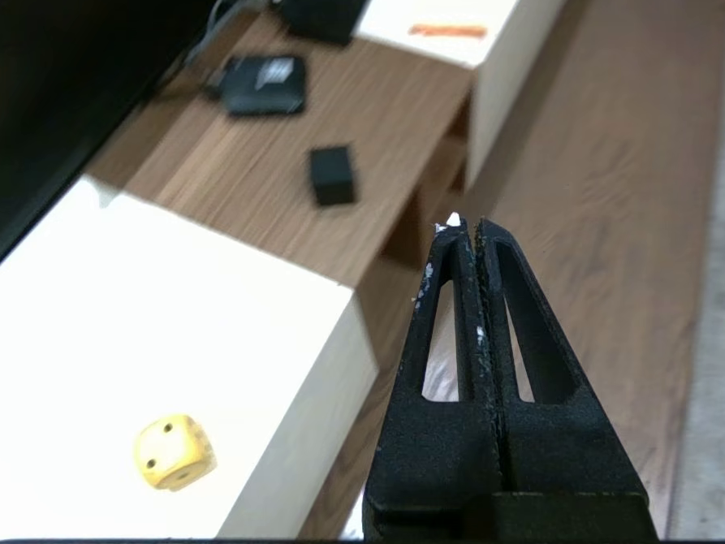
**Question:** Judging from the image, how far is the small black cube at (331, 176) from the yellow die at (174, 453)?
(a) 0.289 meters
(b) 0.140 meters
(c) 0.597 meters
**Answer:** (a)

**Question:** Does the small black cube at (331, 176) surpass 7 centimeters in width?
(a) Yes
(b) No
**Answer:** (b)

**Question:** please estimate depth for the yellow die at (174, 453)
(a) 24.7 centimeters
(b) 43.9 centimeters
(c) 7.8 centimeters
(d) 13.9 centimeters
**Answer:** (b)

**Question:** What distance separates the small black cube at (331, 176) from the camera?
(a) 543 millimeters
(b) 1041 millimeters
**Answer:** (a)

